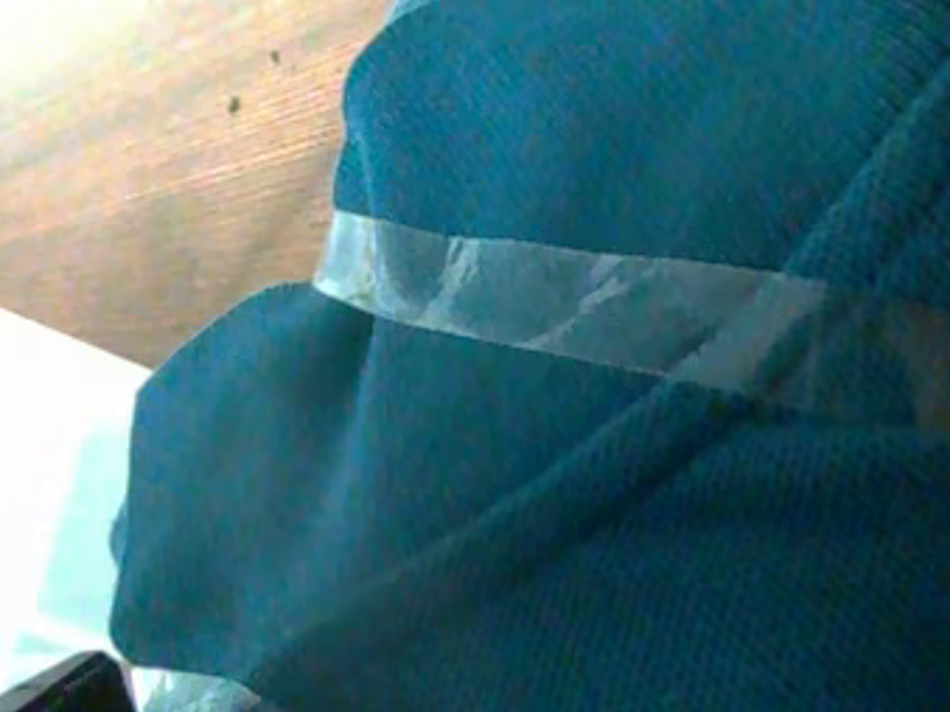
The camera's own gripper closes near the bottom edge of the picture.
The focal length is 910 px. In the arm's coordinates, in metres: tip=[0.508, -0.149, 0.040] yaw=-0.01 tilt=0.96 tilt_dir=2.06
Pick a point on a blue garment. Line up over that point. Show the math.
Blue garment: pixel (727, 623)
Spot straight below the gripper: (564, 700)
Offset right in the picture: about 0.024 m
Offset up in the picture: about 0.006 m
Picture right, in the arm's axes = (cos(yaw), sin(yaw)) = (cos(-0.01), sin(-0.01)) = (1.000, -0.010)
Picture up, in the arm's axes = (-sin(yaw), cos(yaw)) = (0.010, 1.000)
Move = offset right * picture right + offset up * picture up = 0.024 * (1.000, -0.010) + 0.006 * (0.010, 1.000) = (0.024, 0.006) m
New position = tip + move = (0.508, -0.149) + (0.024, 0.006) = (0.532, -0.143) m
Length of the move = sqrt(0.024^2 + 0.006^2) = 0.025 m
Lined up already (within 0.02 m)? 0.025 >= 0.02, so no
